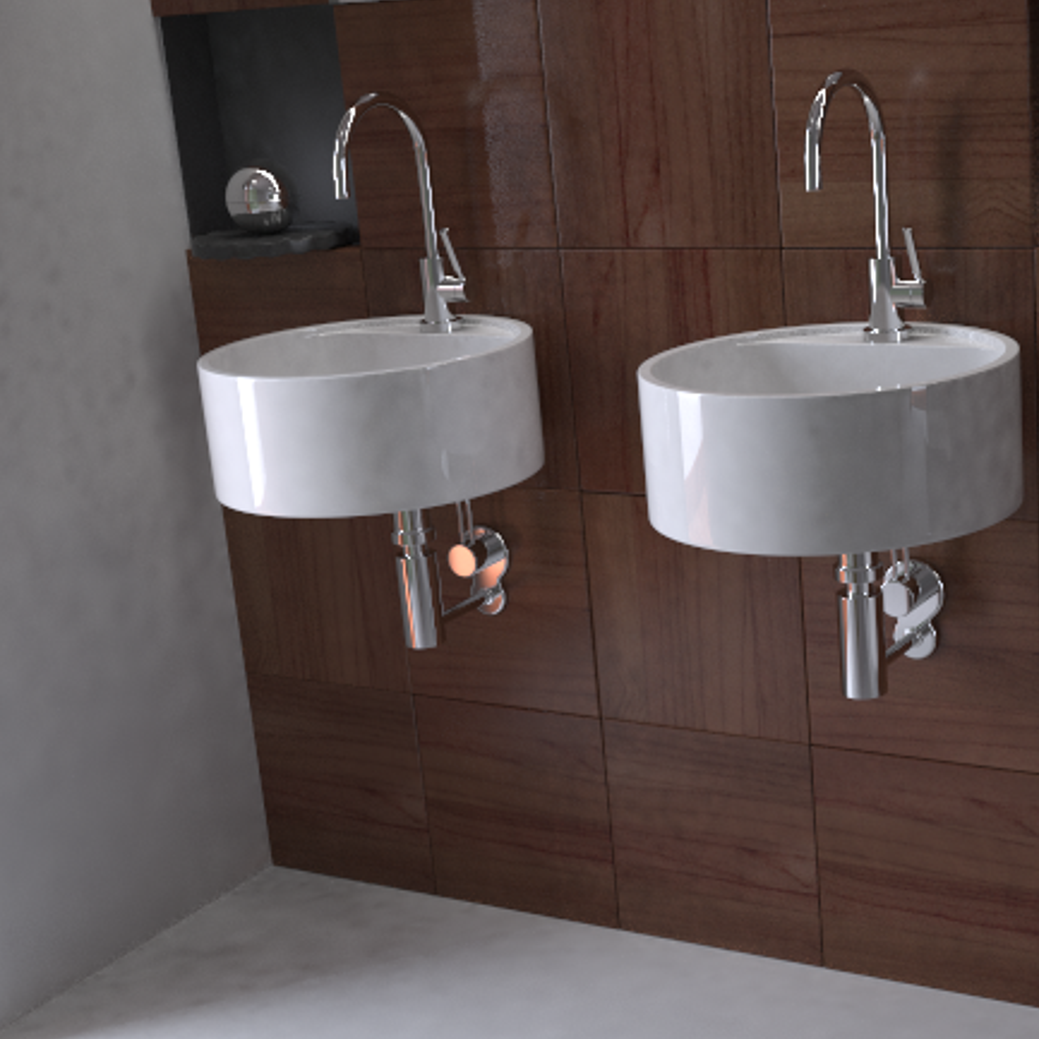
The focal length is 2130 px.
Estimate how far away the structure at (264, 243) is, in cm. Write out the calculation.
Edge pixels: (190, 248), (358, 233)
True size ≈ 23.3 cm
Size in the image = sqrt((358 - 190)^2 + (248 - 233)^2) = 169 px
Distance from the camera = focal length * true size / size in the image = 2130 * 23.3 / 169 = 293.7 cm
